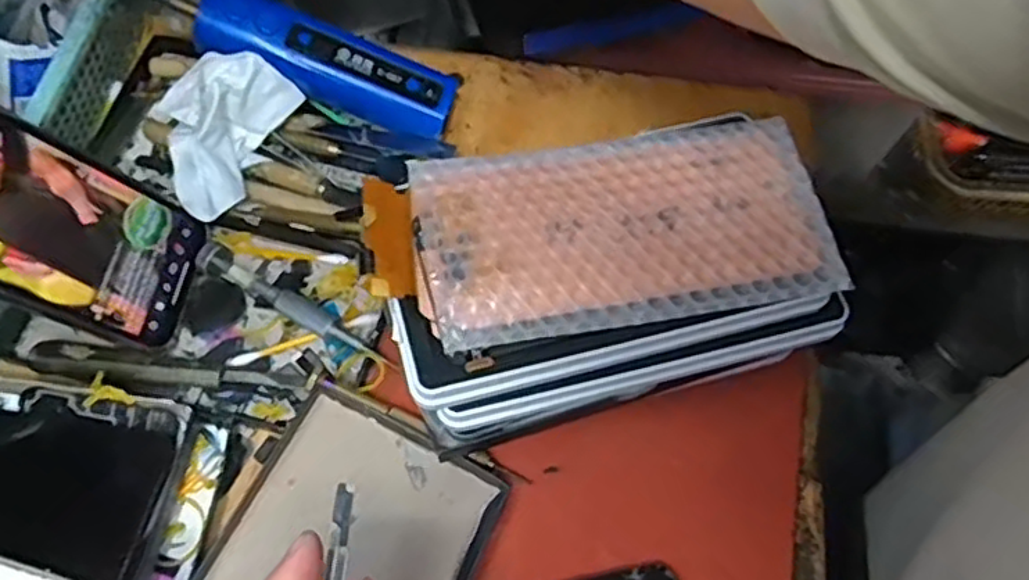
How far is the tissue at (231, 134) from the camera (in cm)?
39.8
